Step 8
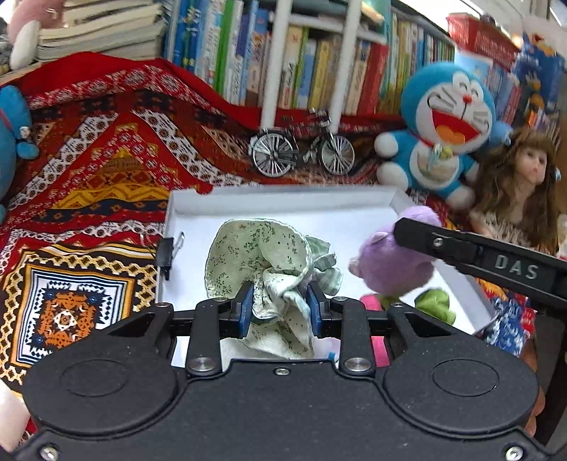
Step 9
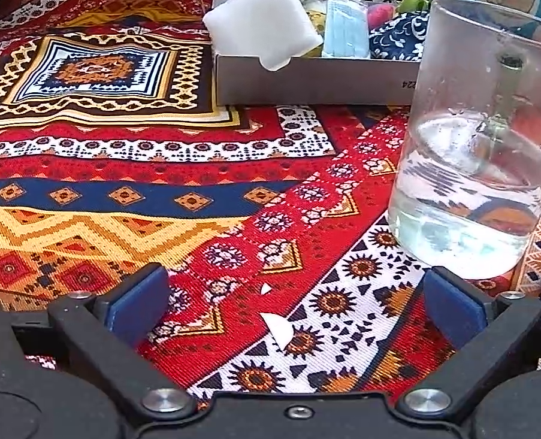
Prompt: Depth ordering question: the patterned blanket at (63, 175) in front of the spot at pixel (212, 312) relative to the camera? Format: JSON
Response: {"result": false}

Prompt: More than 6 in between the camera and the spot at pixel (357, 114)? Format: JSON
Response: {"result": true}

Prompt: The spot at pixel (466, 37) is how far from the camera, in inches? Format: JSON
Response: {"result_in": 5.1}

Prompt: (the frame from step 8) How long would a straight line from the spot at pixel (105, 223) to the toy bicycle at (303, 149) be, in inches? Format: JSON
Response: {"result_in": 11.9}

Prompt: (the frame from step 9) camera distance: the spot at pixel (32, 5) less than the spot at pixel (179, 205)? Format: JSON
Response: {"result": false}

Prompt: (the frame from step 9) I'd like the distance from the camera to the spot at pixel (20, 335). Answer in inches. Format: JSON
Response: {"result_in": 3.5}

